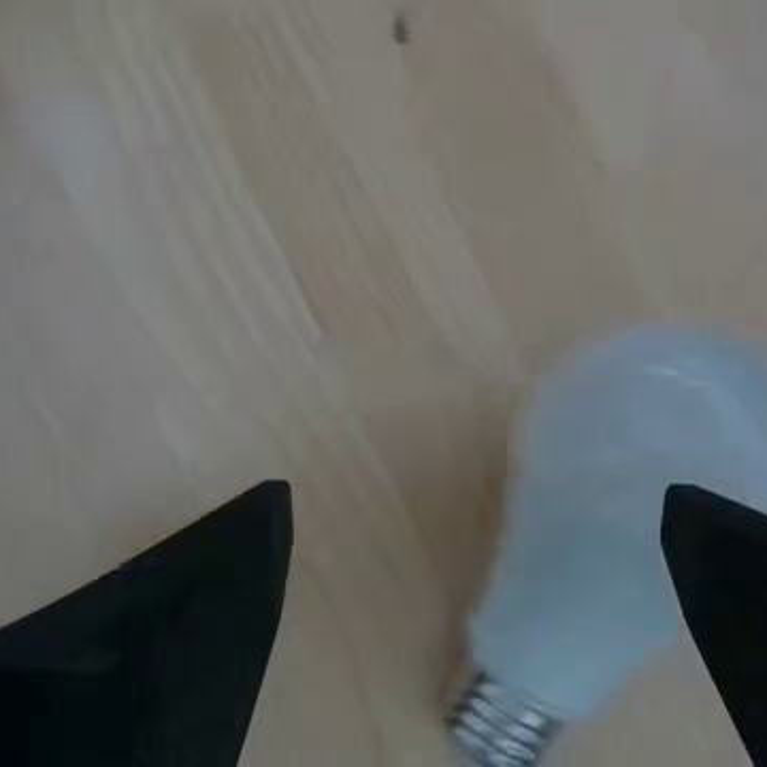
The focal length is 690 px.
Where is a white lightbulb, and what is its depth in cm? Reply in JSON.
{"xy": [640, 512], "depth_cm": 14.6}
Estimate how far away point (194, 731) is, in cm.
7.2
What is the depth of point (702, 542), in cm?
9.4
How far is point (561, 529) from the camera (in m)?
0.146
